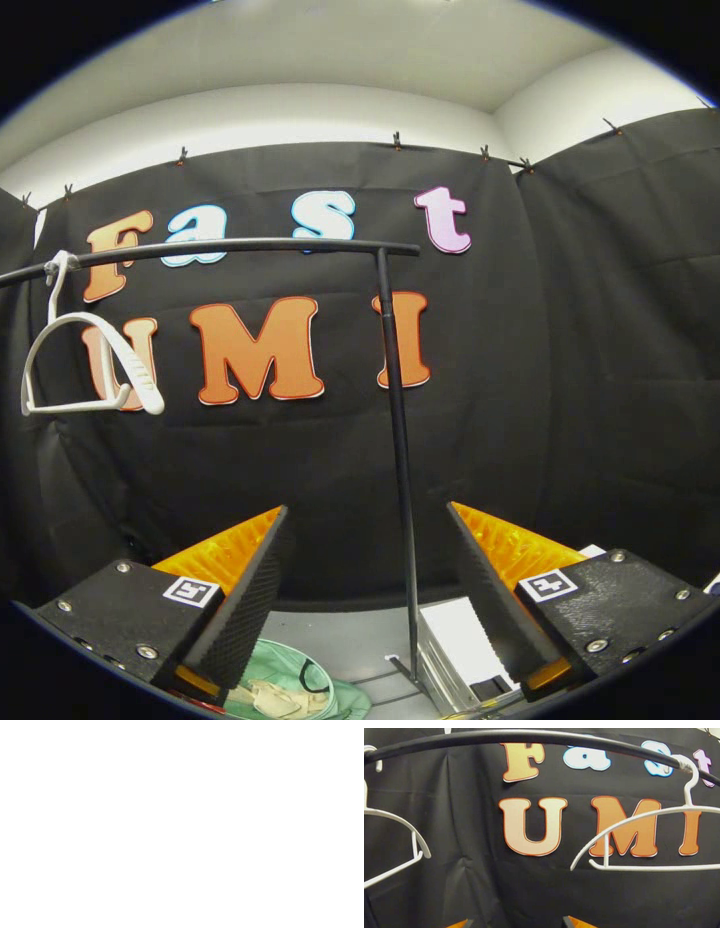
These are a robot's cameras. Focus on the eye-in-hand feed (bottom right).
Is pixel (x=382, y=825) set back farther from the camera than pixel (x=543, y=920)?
No
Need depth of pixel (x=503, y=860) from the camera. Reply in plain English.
I'd estimate 72.9 centimetres.
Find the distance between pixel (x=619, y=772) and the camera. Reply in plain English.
I'd say 62.6 centimetres.
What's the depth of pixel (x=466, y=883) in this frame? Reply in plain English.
Looks like 65.6 centimetres.
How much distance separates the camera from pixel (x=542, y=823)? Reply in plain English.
66.7 centimetres.
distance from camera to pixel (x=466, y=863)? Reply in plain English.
Depth: 67.5 centimetres.
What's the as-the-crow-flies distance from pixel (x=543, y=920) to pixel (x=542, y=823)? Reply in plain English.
The distance is about 51.4 centimetres.
